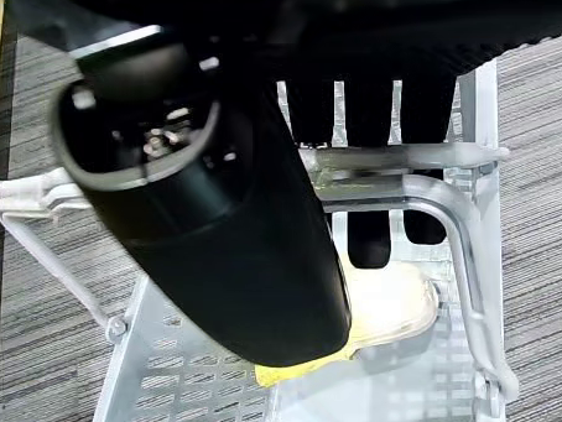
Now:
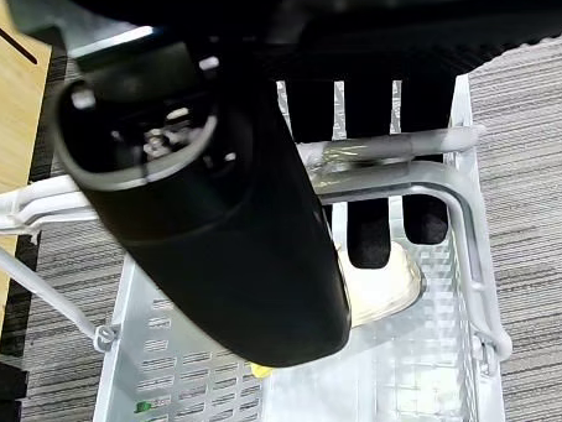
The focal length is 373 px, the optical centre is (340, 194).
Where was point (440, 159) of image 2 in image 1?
on the gripper
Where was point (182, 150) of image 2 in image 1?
on the gripper
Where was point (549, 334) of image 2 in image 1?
[519, 318]
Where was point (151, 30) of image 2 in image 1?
on the gripper
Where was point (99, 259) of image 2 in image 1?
[64, 310]
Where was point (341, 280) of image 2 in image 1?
on the gripper
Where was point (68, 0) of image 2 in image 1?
on the gripper
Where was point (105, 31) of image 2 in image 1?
on the gripper
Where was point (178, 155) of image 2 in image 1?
on the gripper
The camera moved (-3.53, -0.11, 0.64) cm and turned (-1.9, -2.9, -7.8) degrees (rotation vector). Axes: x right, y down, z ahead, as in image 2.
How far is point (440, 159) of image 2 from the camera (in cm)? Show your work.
Same point in image 1: it moves with the camera, so can't triangulate
Depth ≈ 10.7 cm
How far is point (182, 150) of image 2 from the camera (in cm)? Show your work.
Same point in image 1: it moves with the camera, so can't triangulate
Depth ≈ 4.9 cm
